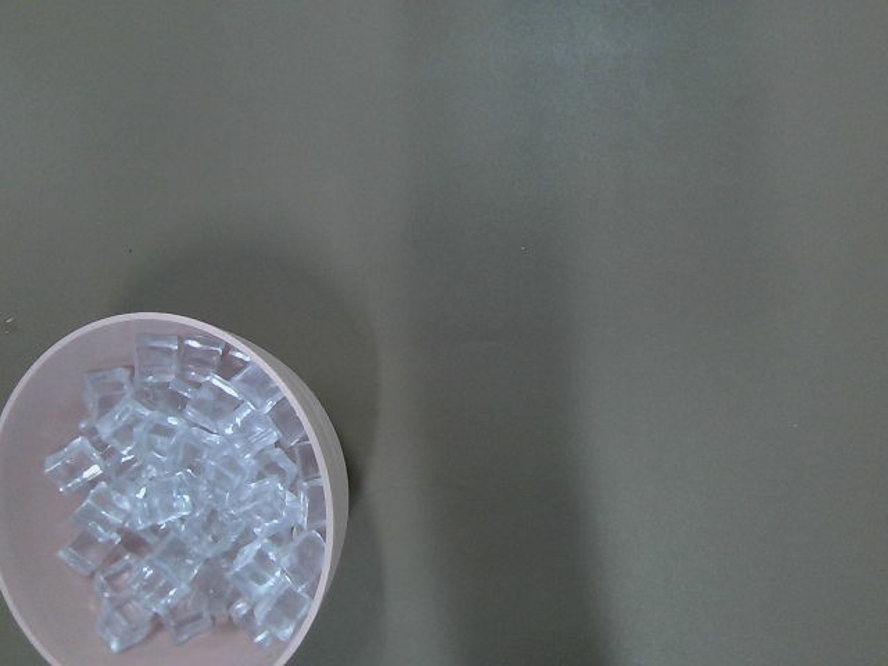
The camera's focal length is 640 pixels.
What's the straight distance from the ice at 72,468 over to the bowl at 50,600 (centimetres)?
The 3D distance between the ice at 72,468 and the bowl at 50,600 comes to 7.2cm.
